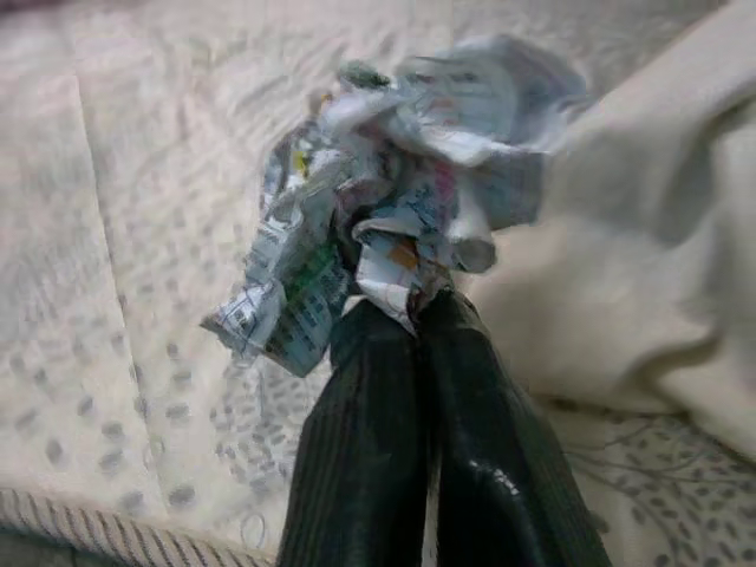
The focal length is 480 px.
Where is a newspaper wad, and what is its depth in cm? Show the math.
Location: (390, 189)
Edges: (276, 359), (509, 38)
Size in the image = sqrt((509 - 276)^2 + (359 - 38)^2) = 397 px
Actual size: about 7.2 cm
Distance = focal length * actual size / size in the image = 480 * 7.2 / 397 = 8.7 cm
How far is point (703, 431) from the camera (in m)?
0.160
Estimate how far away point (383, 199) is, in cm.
9.2
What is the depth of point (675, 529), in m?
0.143
